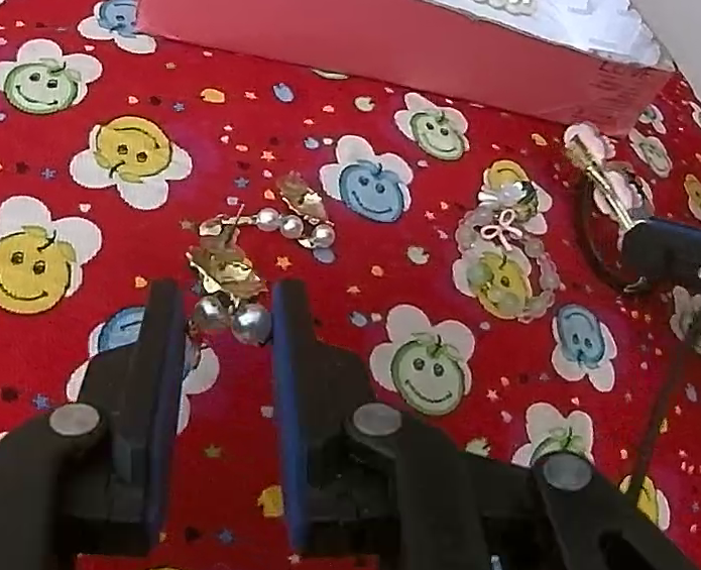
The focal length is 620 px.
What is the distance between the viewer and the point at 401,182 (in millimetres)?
237

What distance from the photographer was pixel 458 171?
0.834 ft

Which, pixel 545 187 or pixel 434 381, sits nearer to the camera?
pixel 434 381

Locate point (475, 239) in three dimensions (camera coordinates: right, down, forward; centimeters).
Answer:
(4.8, -1.6, 23.5)

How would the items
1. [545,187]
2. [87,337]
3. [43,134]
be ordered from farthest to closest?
1. [545,187]
2. [43,134]
3. [87,337]

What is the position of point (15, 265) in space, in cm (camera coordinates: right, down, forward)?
(-9.4, -0.2, 15.7)

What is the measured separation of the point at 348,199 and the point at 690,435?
0.18 meters

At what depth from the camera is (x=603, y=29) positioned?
0.35 metres

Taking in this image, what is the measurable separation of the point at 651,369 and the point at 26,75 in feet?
0.89

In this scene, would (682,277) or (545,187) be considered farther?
(545,187)

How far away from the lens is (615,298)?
0.839 feet

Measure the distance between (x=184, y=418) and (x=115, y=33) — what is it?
154mm

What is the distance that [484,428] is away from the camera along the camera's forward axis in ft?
0.64

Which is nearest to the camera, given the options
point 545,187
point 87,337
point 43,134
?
point 87,337

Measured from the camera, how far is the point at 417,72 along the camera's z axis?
257mm

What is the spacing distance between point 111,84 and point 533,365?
183mm

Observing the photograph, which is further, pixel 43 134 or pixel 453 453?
pixel 43 134

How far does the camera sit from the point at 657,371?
242mm

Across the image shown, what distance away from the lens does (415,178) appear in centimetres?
24.1

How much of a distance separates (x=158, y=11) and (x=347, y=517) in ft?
0.67

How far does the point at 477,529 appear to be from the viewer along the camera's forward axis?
65 mm

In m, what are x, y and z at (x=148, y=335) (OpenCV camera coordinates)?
(-0.031, 0.009, 0.095)

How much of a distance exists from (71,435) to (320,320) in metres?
0.12
